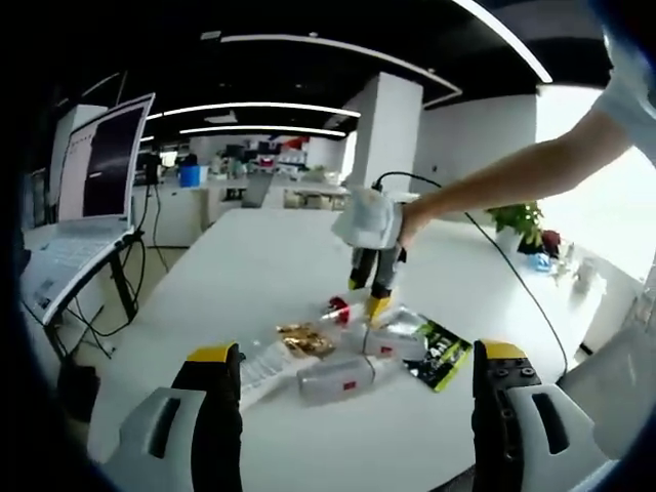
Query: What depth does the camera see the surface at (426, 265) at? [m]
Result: 0.593
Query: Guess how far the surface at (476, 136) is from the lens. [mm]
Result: 2176
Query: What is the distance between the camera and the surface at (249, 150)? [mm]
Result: 4474
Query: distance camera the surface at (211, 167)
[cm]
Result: 429.6
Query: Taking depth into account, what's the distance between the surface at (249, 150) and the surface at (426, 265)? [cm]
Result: 535.0
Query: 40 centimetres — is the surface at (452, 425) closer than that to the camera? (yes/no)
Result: Yes.
